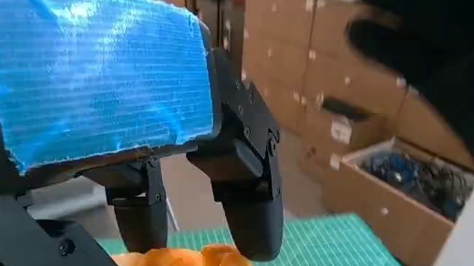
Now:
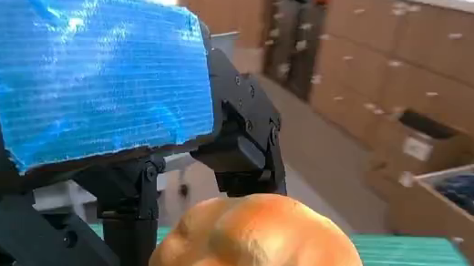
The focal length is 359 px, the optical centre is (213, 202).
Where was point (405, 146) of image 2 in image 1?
[330, 130]
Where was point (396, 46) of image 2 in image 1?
[311, 38]
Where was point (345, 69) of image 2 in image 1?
[268, 64]
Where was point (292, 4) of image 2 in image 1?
[210, 4]
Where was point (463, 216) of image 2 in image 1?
[386, 189]
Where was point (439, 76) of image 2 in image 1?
[351, 63]
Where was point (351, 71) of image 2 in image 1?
[274, 65]
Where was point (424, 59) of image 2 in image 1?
[336, 49]
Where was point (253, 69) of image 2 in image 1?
hidden
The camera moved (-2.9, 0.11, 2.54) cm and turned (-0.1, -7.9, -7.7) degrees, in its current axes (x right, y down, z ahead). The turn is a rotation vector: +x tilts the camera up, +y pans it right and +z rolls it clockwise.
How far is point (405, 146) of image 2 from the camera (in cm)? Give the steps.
In image 1: (330, 130)
Lens distortion: small
With the camera's turn undone = (330, 130) rotated by (0.1, 7.9, 7.7) degrees = (397, 146)
Disparity in x = 397 − 405 = -8 px, too small to triangulate
Estimated depth ≈ 161.7 cm
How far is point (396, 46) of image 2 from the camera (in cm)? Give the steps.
In image 1: (311, 38)
Lens distortion: small
With the camera's turn undone = (311, 38) rotated by (0.1, 7.9, 7.7) degrees = (389, 47)
Disparity in x = 389 − 396 = -7 px, too small to triangulate
Estimated depth ≈ 186.0 cm
